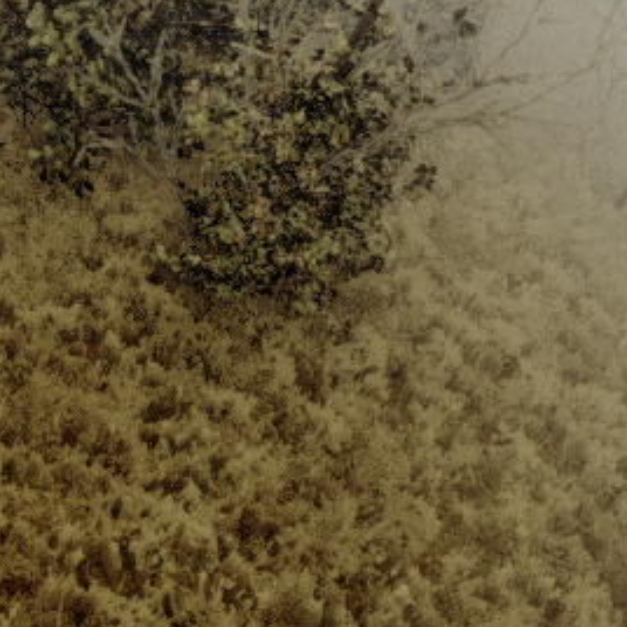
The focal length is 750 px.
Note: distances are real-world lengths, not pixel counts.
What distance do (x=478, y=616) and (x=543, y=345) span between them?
4.49 m

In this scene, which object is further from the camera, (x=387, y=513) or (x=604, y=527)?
(x=604, y=527)

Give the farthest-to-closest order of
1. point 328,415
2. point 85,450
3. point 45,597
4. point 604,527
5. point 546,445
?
1. point 546,445
2. point 604,527
3. point 328,415
4. point 85,450
5. point 45,597

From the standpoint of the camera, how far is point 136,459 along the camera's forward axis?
20.4 feet

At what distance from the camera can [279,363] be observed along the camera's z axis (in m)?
7.29

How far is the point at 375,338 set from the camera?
27.0 ft

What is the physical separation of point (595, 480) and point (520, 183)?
619 cm

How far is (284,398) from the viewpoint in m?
7.44

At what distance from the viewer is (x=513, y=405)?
8.73 metres

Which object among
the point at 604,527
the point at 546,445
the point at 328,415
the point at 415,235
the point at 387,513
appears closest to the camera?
the point at 387,513

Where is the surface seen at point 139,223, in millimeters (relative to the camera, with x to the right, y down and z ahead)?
(-1987, -1039, 8198)

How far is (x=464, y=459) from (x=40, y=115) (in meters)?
6.41

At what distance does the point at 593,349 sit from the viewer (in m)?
10.1

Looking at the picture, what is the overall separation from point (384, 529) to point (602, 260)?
7930 millimetres

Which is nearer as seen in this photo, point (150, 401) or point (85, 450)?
point (85, 450)

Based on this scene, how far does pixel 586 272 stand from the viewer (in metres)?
12.8

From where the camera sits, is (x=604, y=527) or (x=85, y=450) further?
(x=604, y=527)

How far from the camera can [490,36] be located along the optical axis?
2110cm

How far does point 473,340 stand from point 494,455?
149cm

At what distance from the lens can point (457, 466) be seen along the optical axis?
7.60 metres

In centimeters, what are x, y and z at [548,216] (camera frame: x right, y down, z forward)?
(379, -170, 1281)

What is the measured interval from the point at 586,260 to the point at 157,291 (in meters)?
8.03

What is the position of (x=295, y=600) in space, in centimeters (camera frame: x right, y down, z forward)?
(-18, 205, 593)
